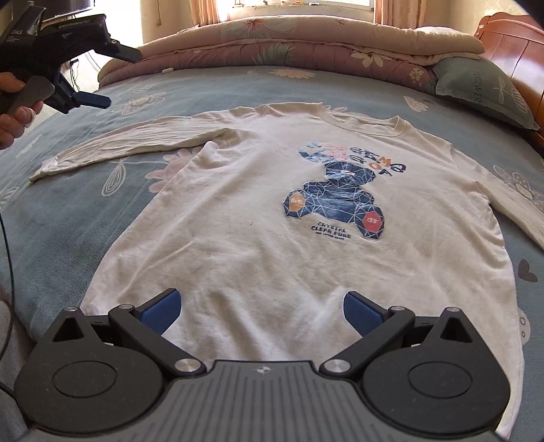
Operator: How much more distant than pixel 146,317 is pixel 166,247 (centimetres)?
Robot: 12.7 cm
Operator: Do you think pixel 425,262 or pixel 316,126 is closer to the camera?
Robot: Pixel 425,262
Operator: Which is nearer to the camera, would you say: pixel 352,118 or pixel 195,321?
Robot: Pixel 195,321
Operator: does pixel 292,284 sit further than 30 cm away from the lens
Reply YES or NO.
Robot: NO
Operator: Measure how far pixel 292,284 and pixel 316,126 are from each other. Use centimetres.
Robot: 30.5 cm
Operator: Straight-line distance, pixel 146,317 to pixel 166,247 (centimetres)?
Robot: 13.5 cm
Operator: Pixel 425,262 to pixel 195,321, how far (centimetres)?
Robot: 20.5 cm
